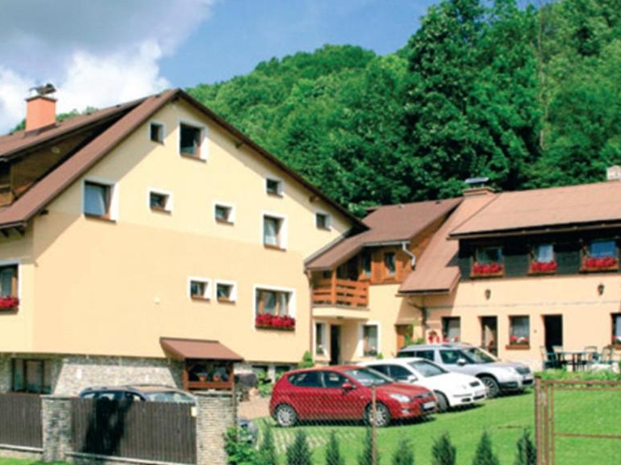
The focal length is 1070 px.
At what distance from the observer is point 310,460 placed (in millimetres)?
17372

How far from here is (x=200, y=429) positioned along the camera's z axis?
19173mm

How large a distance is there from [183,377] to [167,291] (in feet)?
10.0

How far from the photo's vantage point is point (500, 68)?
2277 inches

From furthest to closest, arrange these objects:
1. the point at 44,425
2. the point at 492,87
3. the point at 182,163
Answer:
the point at 492,87 > the point at 182,163 > the point at 44,425

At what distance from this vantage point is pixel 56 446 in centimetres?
2250

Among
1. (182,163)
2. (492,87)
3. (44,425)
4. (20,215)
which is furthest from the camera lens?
(492,87)

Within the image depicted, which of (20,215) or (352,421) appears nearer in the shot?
(352,421)

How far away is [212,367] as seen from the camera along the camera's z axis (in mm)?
37303

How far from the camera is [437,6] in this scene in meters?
59.2

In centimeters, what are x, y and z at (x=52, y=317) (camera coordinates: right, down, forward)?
(-795, 263, 3260)

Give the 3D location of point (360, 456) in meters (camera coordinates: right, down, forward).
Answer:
(0.79, 3.57, 17.06)

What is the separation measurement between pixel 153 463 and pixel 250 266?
19.8m

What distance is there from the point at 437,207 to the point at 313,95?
34.4 metres

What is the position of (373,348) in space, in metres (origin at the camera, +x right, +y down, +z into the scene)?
(2.58, 4.71, 43.53)

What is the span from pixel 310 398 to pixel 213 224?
14295 mm

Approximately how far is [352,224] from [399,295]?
4.49 m

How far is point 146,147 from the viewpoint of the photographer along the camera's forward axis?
119 feet

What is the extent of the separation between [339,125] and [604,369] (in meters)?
33.9

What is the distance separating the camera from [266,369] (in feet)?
132

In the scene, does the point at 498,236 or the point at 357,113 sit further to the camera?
the point at 357,113

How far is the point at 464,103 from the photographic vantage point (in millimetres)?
56220

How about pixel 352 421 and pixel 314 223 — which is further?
pixel 314 223
